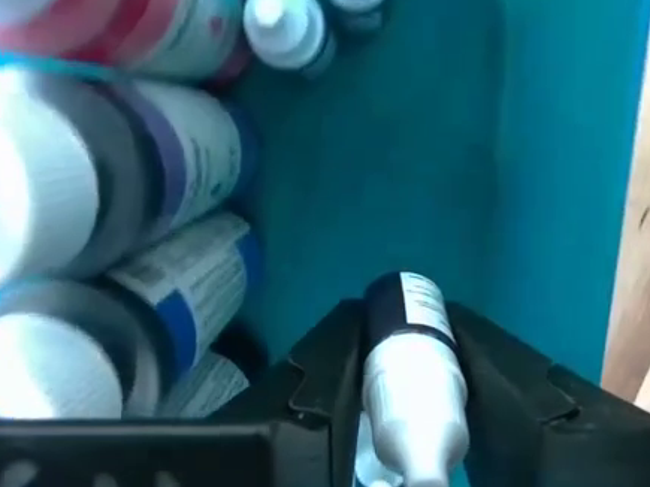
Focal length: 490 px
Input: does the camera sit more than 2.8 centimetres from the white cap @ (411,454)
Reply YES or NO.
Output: YES
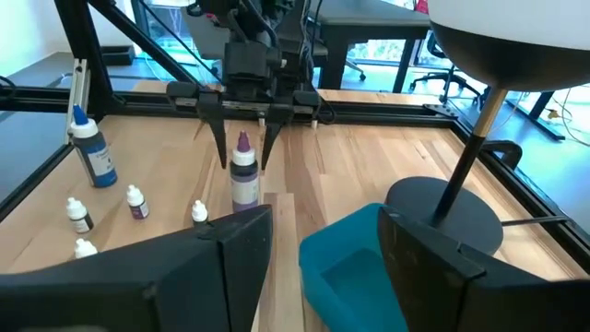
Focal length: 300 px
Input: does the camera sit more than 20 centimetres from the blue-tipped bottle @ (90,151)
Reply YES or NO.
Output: YES
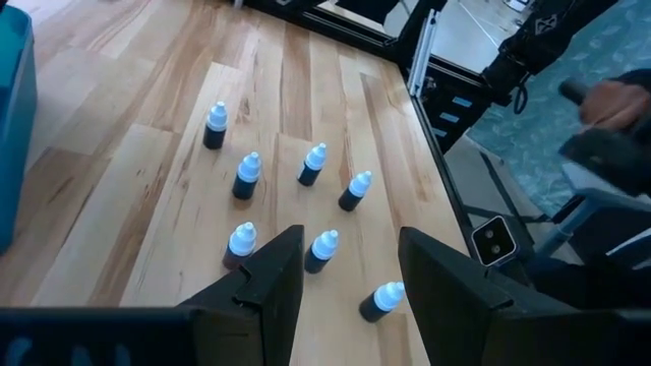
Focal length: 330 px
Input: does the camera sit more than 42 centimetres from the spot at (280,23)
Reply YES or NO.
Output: YES
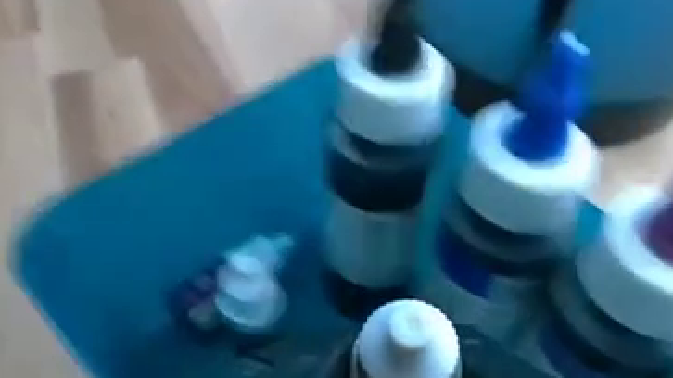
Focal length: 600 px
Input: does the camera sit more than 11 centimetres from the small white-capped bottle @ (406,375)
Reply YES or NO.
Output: NO
